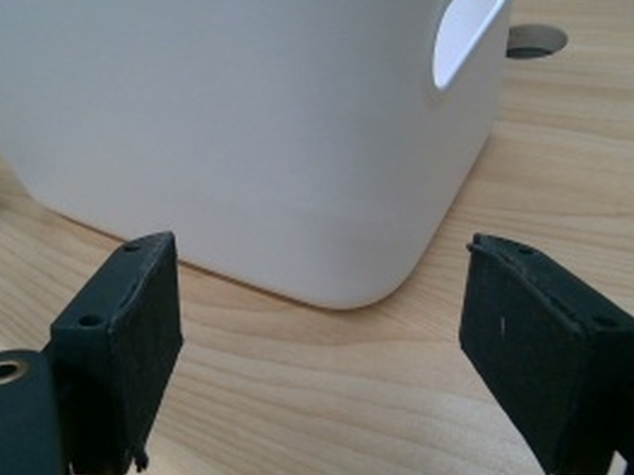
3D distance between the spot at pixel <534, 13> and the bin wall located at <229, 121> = 320 mm
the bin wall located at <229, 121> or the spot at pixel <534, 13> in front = The bin wall located at <229, 121>
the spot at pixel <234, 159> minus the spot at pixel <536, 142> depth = -118 mm
